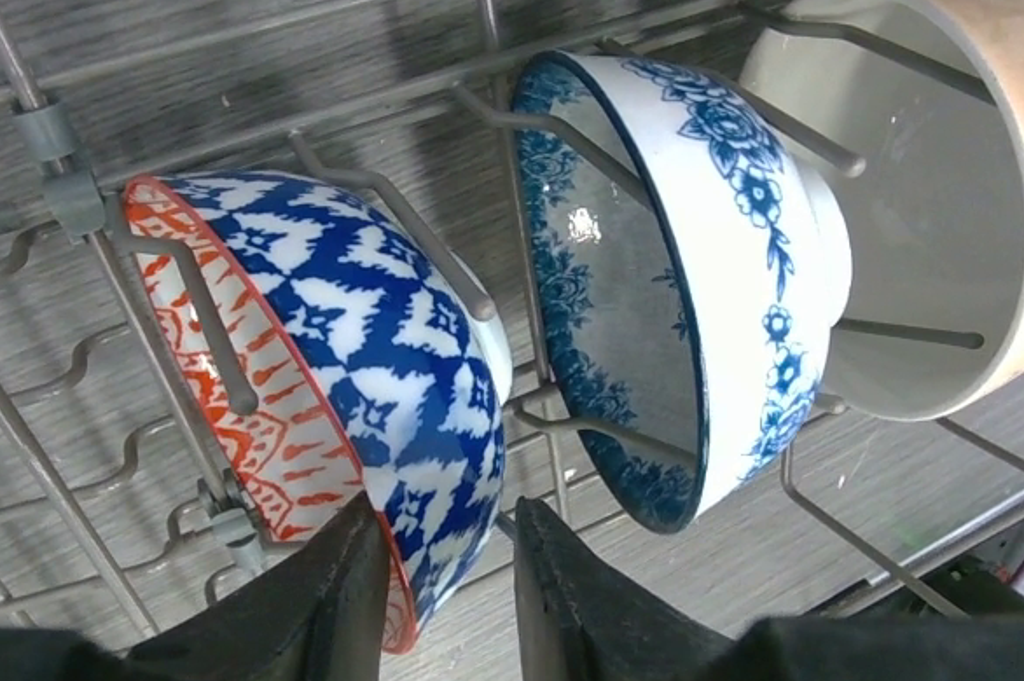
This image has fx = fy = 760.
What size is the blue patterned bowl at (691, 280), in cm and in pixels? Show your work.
True size ~ 8.9 cm
Edge pixels: (661, 64), (727, 493)
Size in the image = sqrt((727 - 661)**2 + (493 - 64)**2) = 434 px
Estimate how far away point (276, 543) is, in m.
0.220
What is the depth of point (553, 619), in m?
0.080
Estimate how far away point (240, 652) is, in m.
0.069
